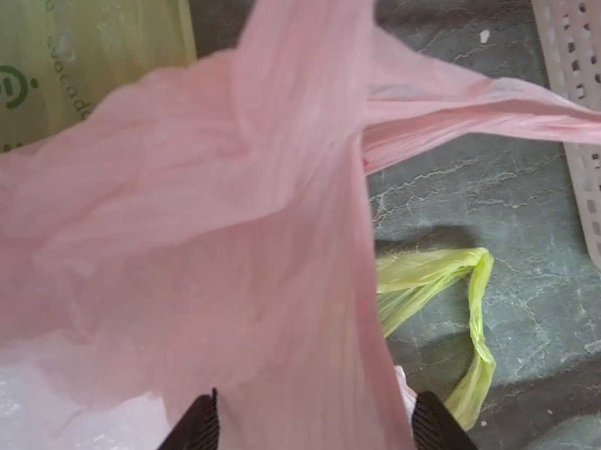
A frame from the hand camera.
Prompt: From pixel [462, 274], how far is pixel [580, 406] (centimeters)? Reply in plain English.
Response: It's about 10.0 centimeters.

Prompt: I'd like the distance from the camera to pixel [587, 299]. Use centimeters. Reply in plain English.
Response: Roughly 19.7 centimeters.

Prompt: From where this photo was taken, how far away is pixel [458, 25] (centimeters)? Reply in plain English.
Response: Around 19.3 centimeters.

